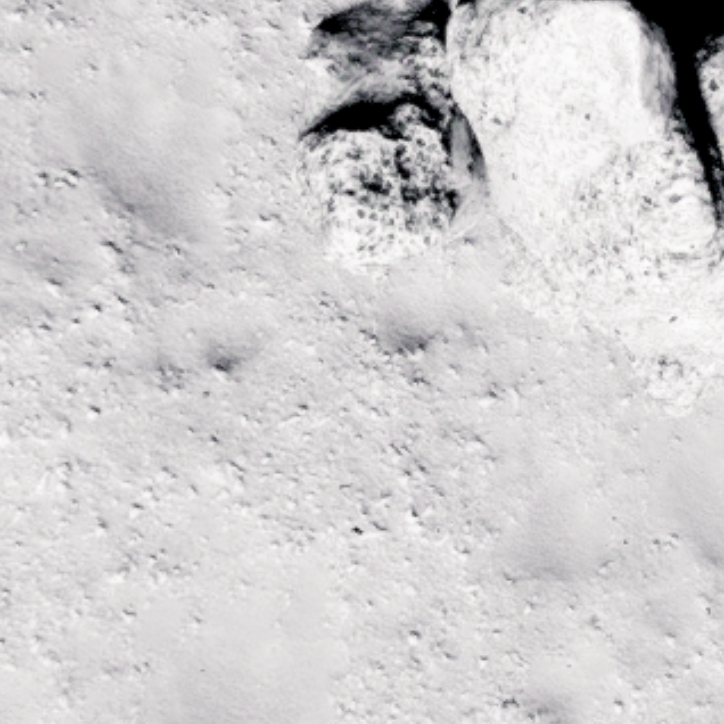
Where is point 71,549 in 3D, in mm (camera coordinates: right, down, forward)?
(-1941, 1221, 5556)

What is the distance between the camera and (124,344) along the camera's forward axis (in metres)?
5.62

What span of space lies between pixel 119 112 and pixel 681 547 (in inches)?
236

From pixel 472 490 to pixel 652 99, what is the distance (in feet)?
11.2

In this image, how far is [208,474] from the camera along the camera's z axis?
5720mm

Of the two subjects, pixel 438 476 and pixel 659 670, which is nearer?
pixel 438 476

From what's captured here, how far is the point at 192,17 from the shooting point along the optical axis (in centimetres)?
573

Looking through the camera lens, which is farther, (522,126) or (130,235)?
(130,235)

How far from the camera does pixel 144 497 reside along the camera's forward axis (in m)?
5.64

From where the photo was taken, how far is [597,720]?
6.42 meters

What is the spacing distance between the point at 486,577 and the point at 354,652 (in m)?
1.16

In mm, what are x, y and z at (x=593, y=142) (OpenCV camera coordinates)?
(1568, -1493, 4619)

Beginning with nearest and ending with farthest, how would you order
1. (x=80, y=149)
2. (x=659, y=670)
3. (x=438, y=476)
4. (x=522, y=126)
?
(x=522, y=126) → (x=80, y=149) → (x=438, y=476) → (x=659, y=670)

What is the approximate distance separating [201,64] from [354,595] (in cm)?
432

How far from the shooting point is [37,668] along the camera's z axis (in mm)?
5544

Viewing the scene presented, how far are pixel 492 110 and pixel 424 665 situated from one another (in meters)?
4.32

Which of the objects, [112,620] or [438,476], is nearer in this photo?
[112,620]

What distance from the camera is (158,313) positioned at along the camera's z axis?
566 cm

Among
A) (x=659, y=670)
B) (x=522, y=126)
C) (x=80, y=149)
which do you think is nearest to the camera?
(x=522, y=126)

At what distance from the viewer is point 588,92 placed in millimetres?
4335

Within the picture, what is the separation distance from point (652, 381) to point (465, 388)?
5.69ft

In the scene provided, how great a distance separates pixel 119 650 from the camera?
5644mm

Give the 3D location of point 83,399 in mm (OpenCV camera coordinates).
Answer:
(-1934, 209, 5557)
